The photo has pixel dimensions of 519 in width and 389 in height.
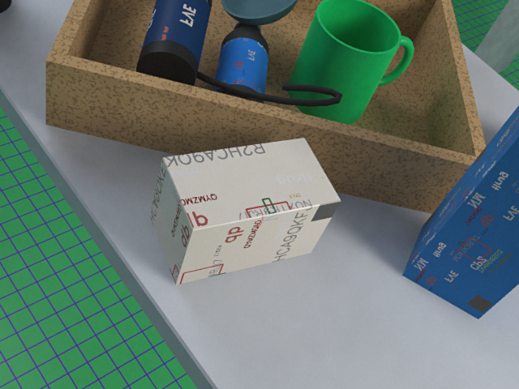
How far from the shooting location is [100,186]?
0.53 metres

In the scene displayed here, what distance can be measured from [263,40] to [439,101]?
0.20 metres

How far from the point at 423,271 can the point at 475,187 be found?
0.354 feet

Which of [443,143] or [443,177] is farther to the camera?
[443,143]

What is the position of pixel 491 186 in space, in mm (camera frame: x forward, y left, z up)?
(452, -171, 6)

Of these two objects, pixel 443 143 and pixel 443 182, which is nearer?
pixel 443 182

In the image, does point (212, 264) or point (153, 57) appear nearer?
point (212, 264)

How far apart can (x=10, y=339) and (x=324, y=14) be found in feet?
2.59

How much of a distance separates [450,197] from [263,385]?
23.1 centimetres

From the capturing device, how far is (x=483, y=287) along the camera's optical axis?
20.42 inches

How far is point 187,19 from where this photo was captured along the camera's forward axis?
1.821 feet

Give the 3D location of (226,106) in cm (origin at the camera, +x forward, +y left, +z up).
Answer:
(52.4, 2.8, 7.5)

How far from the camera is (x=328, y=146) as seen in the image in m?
0.55

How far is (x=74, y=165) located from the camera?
535 millimetres

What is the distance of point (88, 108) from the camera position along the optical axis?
1.759ft

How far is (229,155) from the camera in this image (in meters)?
0.48

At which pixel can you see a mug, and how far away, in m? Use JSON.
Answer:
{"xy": [346, 61], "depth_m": 0.589}

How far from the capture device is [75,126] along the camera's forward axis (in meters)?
0.56
